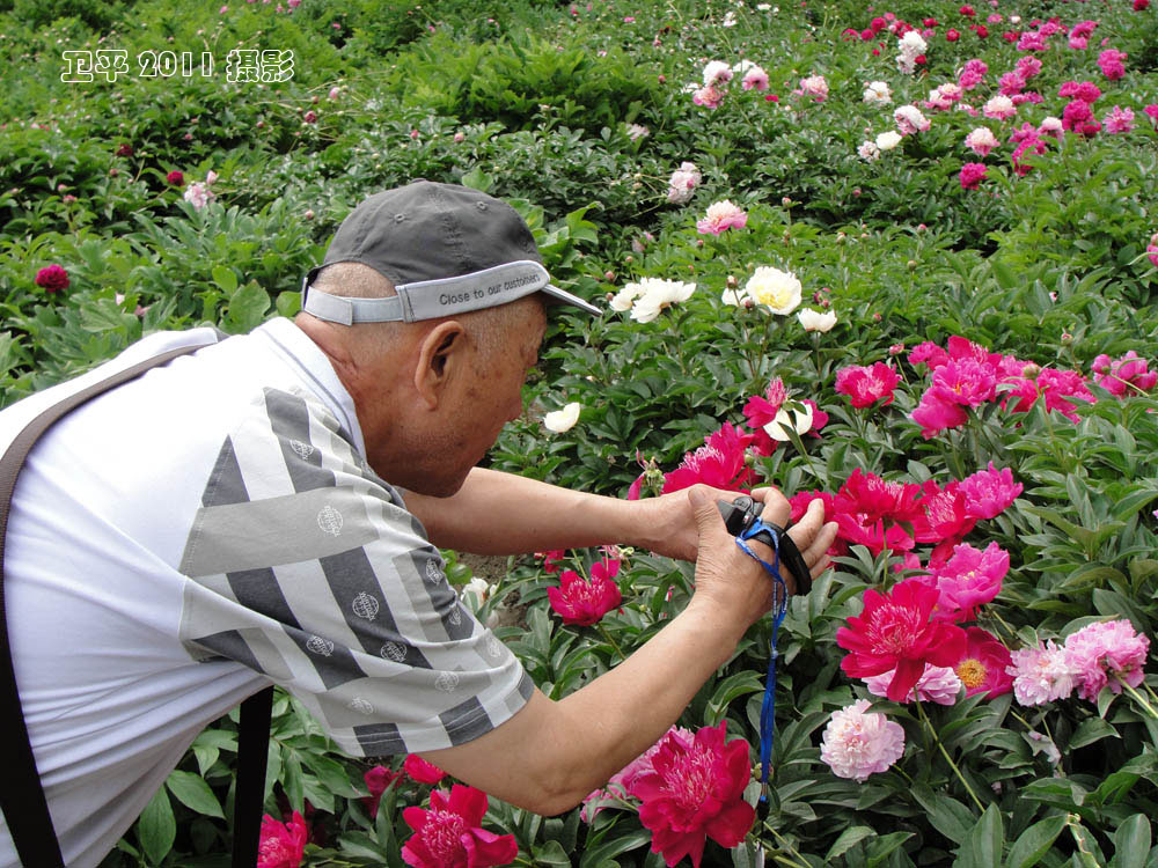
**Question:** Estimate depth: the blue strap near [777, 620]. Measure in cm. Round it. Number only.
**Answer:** 108

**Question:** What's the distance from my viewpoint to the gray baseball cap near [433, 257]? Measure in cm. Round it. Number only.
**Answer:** 104

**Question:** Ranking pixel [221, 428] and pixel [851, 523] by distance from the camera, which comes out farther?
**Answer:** pixel [851, 523]

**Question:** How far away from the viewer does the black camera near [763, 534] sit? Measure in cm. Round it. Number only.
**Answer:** 107

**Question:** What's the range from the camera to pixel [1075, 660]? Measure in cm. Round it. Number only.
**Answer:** 102

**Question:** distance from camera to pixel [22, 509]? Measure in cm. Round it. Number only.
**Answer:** 95

